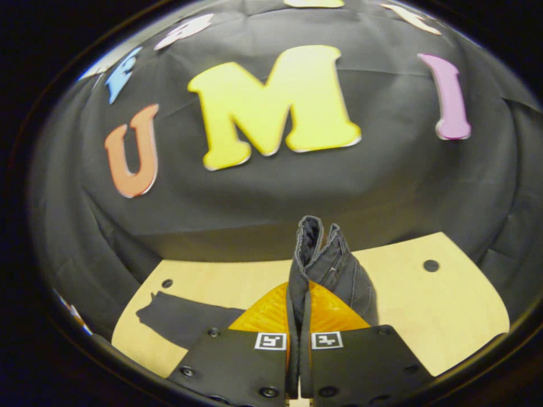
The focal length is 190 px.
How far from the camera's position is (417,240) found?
0.422m

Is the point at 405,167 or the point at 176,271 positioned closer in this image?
the point at 405,167

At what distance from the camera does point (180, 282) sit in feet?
1.683

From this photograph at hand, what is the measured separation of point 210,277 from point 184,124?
0.514 meters

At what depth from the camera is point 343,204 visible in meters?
0.406

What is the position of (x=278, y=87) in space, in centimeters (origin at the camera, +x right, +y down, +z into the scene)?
(0.4, -28.6, 31.9)

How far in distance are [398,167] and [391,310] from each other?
1.222ft

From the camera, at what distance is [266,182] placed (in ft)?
1.333

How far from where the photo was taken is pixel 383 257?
0.419 meters

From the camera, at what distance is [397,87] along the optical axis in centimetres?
26.3

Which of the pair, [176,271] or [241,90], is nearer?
[241,90]

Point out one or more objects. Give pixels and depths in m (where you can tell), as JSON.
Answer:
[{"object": "jeans", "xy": [182, 319], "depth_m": 0.345}, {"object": "table", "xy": [431, 316]}]

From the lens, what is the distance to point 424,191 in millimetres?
359

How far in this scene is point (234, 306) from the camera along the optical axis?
15.45 inches

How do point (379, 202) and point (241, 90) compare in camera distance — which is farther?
point (379, 202)

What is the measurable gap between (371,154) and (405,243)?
341 mm

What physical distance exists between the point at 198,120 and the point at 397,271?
66.1cm

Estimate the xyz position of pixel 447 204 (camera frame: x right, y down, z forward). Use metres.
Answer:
(0.535, 0.000, 0.359)
